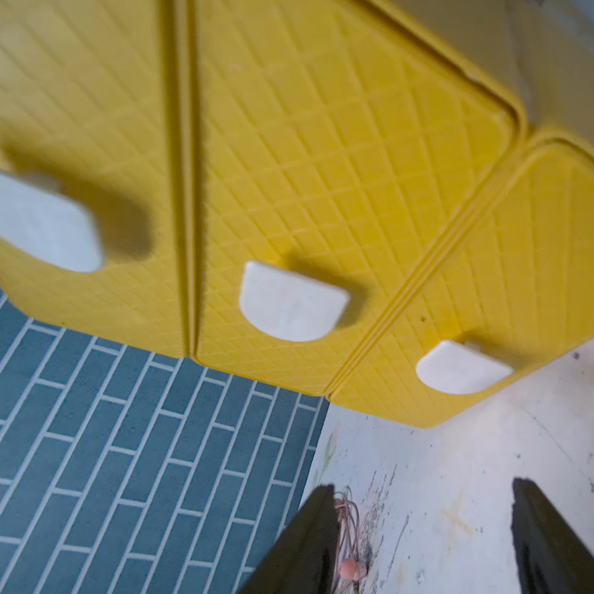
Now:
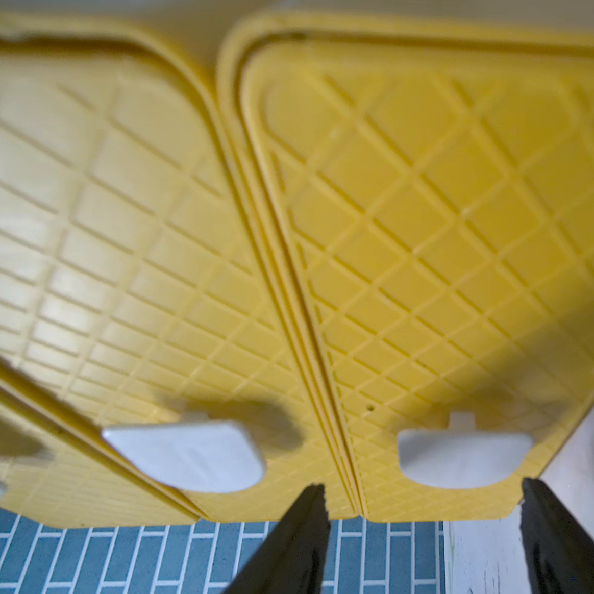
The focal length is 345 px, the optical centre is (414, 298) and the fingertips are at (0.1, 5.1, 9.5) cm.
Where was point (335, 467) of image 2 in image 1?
[353, 351]
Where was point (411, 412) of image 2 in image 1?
[444, 331]
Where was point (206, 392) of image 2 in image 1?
[331, 265]
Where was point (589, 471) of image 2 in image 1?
[519, 404]
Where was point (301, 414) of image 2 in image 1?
[376, 305]
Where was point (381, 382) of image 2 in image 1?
[447, 306]
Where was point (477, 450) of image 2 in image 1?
[478, 367]
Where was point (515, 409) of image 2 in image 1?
[504, 352]
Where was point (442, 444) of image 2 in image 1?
[461, 355]
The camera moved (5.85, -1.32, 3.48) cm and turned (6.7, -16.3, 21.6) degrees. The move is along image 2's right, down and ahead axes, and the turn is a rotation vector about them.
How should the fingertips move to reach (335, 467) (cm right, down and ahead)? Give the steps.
Match in image 1: (353, 351)
Lens distortion: small
With the camera's turn undone = (353, 351) rotated by (-6.7, 16.3, -21.6) degrees = (482, 393)
Disparity in x = 482 - 335 = 147 px
Pixels from centre = 482 - 414 = 68 px
Depth = (focal length · move right - pixels from centre · move ahead) / disparity = (345 · 5.85 - 68 · 3.48) / 147 = (2018.25 - 236.64) / 147 = 1781.61 / 147 = 12.1 cm
Right of the camera ≈ -2.8 cm
Down from the camera ≈ 5.5 cm
Offset = (right, down, depth) - fingertips = (-2.8, 5.5, 12.1) - (0.1, 5.1, 9.5) = (-2.9, 0.4, 2.6) cm
Between the fingers? no
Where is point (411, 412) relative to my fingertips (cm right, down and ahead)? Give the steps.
Match in image 1: (444, 331)
Lens distortion: small
With the camera's turn undone = (444, 331) rotated by (-6.7, 16.3, -21.6) degrees = (567, 341)
Disparity in x = 567 - 411 = 156 px
Pixels from centre = 567 - 414 = 153 px
Depth = (focal length · move right - pixels from centre · move ahead) / disparity = (345 · 5.85 - 153 · 3.48) / 156 = (2018.25 - 532.44) / 156 = 1485.81 / 156 = 9.5 cm
Right of the camera ≈ -0.1 cm
Down from the camera ≈ 2.9 cm
Offset = (right, down, depth) - fingertips = (-0.1, 2.9, 9.5) - (0.1, 5.1, 9.5) = (-0.2, -2.2, 0.0) cm
Between the fingers? no
